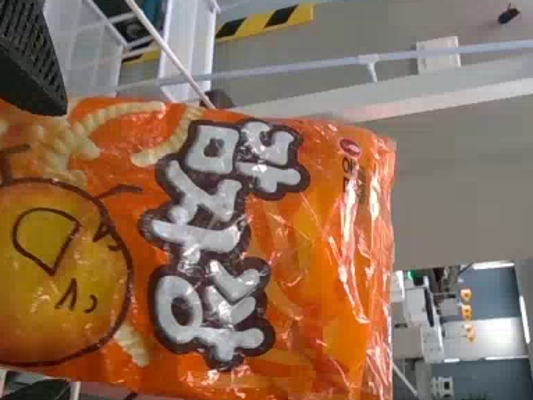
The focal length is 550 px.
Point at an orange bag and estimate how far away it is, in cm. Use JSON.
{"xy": [166, 248], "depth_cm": 23.2}
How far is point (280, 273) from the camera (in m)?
0.235
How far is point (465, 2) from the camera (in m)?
1.640
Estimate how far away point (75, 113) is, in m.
0.258
